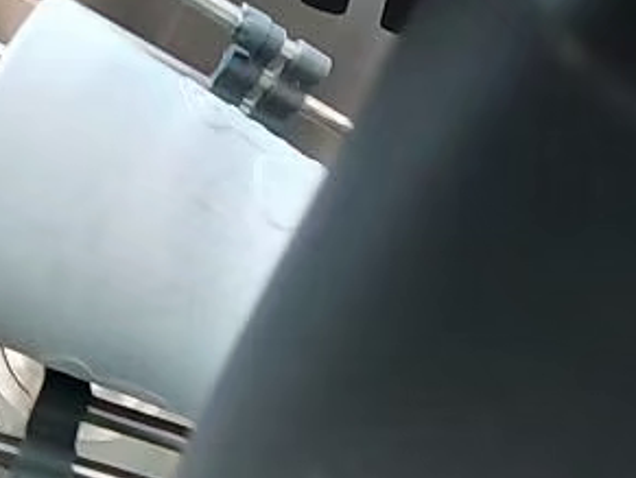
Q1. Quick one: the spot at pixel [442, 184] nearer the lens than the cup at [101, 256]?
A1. Yes

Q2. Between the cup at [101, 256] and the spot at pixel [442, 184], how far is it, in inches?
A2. Roughly 3.3 in.

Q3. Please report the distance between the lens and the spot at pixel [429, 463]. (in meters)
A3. Roughly 0.065 m from the viewpoint.

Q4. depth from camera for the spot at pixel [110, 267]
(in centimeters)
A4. 11.7 cm.

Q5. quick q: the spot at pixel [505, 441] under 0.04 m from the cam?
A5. No

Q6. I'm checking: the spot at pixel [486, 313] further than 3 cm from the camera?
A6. Yes

